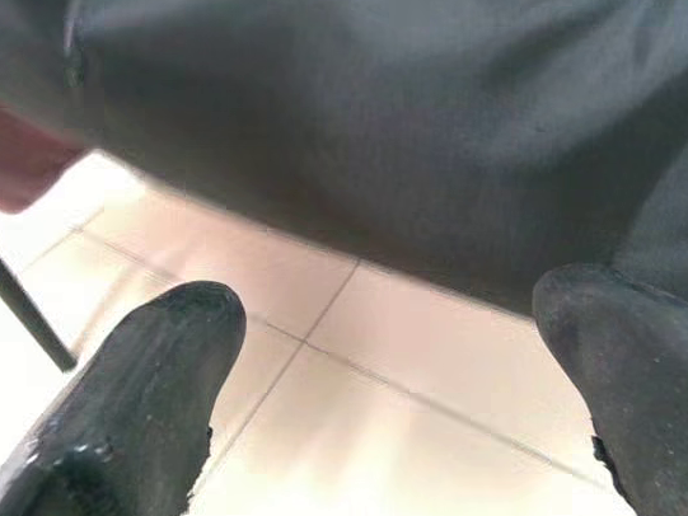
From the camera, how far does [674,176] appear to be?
0.113m

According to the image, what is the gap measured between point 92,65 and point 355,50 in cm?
10.4

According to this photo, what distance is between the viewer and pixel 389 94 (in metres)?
0.127

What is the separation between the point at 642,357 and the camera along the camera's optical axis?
0.235 ft

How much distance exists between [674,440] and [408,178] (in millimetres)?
86

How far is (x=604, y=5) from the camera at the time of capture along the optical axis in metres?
0.114

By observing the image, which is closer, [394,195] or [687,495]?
[687,495]

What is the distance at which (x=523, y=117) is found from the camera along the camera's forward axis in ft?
0.388

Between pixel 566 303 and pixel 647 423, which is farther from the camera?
pixel 566 303

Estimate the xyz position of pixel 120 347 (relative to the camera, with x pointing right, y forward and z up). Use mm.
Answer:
(-30, 71, -12)

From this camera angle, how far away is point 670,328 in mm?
71

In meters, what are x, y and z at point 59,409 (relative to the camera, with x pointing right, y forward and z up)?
(-0.034, 0.062, -0.018)

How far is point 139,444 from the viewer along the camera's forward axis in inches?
2.47

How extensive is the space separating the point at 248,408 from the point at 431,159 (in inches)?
29.29

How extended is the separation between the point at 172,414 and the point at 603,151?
10.2cm

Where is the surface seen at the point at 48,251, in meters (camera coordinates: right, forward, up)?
(-0.537, 0.941, 0.014)

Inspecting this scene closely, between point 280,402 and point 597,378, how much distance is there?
0.778 m

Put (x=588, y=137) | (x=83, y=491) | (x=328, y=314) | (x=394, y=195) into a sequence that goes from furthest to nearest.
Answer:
(x=328, y=314) > (x=394, y=195) > (x=588, y=137) > (x=83, y=491)

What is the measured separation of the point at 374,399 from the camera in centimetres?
83.1

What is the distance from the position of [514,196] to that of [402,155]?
30 mm

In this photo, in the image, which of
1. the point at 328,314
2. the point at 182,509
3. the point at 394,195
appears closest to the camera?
the point at 182,509

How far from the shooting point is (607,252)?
0.415 ft
